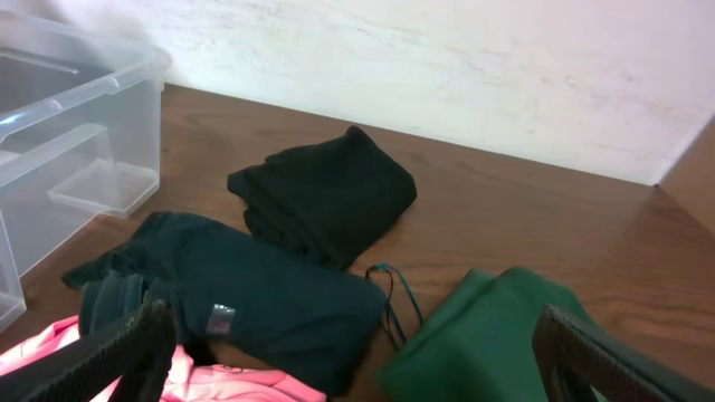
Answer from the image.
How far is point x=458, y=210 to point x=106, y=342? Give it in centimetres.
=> 43 centimetres.
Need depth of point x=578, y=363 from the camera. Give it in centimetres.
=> 8 centimetres.
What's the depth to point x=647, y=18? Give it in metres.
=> 0.51 metres.
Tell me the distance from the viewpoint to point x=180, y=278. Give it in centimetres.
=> 24 centimetres.
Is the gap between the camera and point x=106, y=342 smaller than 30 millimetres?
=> No.
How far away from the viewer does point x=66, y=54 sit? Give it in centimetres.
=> 32 centimetres.
